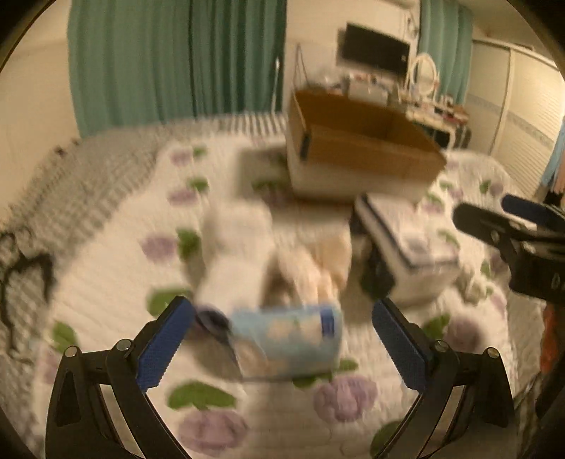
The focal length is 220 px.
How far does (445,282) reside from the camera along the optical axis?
0.519 ft

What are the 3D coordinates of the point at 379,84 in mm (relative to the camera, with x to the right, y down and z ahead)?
(898, -1382, 1461)

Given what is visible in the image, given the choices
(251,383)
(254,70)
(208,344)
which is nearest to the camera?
(251,383)

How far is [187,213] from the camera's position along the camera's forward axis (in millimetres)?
267

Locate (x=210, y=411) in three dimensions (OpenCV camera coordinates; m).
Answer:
(-0.050, 0.125, 0.114)

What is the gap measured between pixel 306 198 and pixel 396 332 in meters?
0.220

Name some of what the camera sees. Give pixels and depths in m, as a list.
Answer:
- light-blue soft packet (288, 341): 0.120 m
- bed quilt (106, 268): 0.166 m

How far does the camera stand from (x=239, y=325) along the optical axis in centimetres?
12.6

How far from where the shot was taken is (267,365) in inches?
4.72

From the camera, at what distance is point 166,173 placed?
1.057ft

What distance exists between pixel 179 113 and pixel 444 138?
2.715 metres

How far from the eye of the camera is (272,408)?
0.395 ft

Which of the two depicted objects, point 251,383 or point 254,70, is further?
point 254,70

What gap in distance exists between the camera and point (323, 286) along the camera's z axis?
0.508 feet

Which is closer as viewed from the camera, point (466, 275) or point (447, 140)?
point (466, 275)

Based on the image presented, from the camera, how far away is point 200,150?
365mm

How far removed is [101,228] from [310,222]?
0.860 ft
